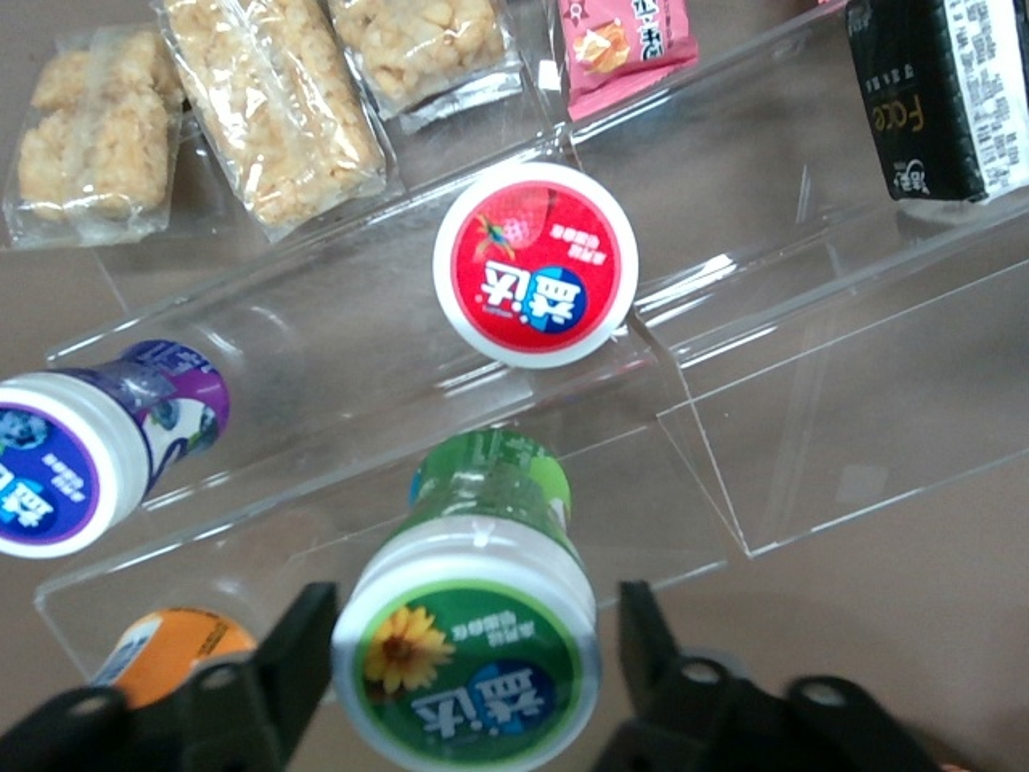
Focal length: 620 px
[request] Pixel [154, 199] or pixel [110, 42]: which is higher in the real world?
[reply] pixel [154, 199]
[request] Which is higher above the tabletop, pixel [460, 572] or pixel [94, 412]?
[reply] pixel [460, 572]
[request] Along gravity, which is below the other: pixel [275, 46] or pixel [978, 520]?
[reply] pixel [978, 520]
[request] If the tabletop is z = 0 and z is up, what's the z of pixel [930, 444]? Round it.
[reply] 0 centimeters
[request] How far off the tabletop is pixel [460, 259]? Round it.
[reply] 17 centimeters
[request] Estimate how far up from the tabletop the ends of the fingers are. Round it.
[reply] 20 centimeters
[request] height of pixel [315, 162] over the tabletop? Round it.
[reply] 5 centimeters
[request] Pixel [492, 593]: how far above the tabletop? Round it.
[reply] 23 centimeters
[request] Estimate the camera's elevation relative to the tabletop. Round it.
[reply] 34 centimeters
